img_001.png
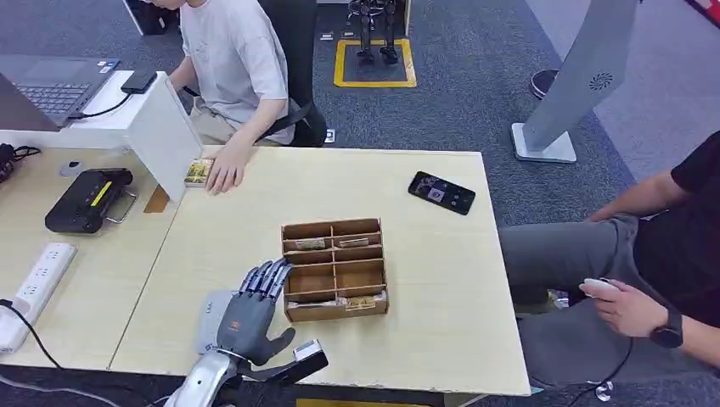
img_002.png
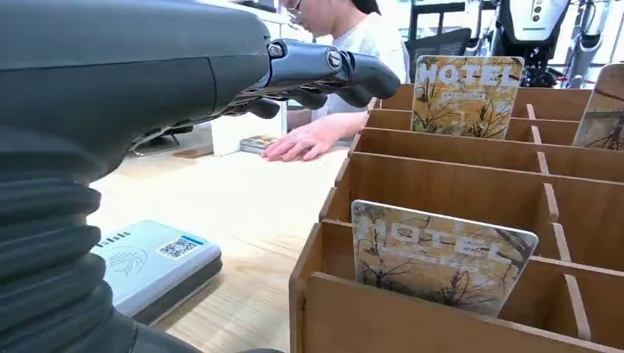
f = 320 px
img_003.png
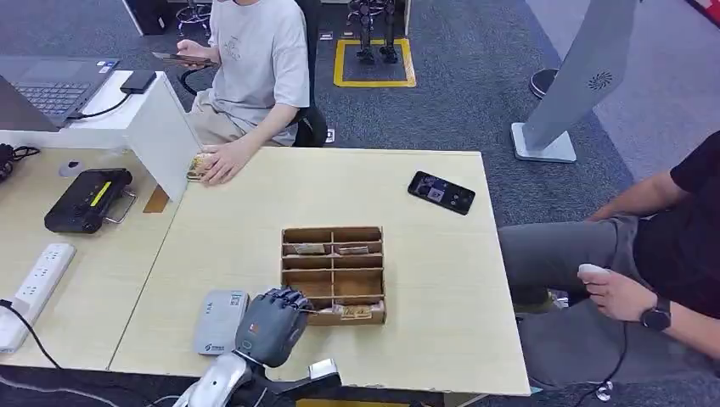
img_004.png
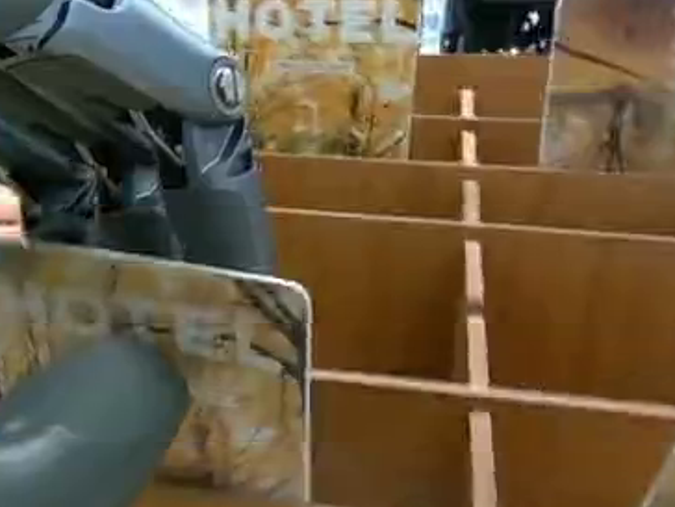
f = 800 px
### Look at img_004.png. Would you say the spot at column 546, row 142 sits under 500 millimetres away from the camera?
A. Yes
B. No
A

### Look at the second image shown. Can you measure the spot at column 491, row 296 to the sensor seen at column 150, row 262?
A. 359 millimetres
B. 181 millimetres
B

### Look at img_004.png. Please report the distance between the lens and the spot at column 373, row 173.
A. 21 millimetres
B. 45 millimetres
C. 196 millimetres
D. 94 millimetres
C

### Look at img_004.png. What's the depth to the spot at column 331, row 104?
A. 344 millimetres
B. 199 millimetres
B

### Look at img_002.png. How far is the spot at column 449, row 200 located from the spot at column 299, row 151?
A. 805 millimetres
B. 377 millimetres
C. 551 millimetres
B

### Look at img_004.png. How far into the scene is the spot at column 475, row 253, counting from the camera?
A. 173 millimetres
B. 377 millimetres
A

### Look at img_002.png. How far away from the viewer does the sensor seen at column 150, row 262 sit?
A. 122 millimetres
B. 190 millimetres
B

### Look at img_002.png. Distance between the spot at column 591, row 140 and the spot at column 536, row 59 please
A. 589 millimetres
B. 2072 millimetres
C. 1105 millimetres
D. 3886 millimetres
B

